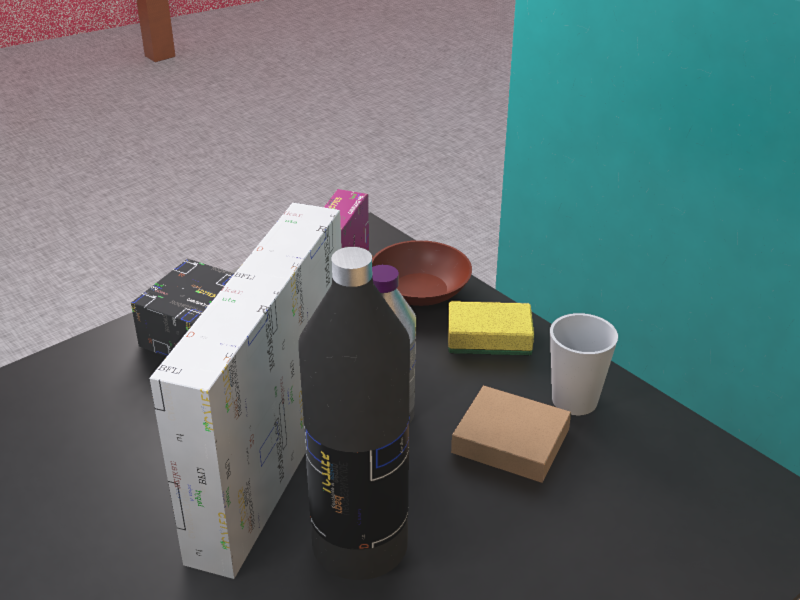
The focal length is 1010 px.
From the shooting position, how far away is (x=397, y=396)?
31.22 inches

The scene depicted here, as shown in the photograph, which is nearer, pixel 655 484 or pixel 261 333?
pixel 261 333

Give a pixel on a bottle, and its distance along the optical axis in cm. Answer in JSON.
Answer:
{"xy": [356, 423], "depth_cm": 78.8}

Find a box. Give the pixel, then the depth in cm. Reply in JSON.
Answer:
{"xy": [243, 392], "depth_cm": 83.7}

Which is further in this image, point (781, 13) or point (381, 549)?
point (781, 13)

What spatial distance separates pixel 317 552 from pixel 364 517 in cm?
8.2

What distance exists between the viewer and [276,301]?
872mm

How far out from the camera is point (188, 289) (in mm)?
1151

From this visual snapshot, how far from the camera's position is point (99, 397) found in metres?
1.09

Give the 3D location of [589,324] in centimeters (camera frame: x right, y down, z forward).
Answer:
(20.0, 2.6, 106.9)

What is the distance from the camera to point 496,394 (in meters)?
1.06

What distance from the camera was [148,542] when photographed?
0.93 m

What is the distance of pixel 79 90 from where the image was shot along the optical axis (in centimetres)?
370.5

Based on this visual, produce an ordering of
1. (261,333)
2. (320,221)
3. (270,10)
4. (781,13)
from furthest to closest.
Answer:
(270,10)
(781,13)
(320,221)
(261,333)

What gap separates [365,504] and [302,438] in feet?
0.60

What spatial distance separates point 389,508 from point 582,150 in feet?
2.49

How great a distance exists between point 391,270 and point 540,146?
0.61 metres

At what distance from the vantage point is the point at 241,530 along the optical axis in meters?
0.89

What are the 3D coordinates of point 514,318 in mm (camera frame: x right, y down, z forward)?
(132, 21, 1162)
